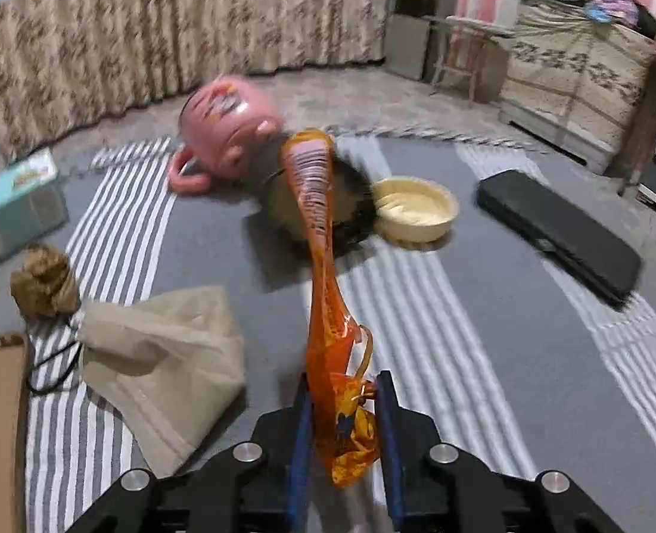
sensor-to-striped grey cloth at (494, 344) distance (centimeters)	18
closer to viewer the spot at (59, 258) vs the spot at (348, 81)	spot at (59, 258)
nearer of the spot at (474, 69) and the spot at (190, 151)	spot at (190, 151)
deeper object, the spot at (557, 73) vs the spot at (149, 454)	spot at (557, 73)
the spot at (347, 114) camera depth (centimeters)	177
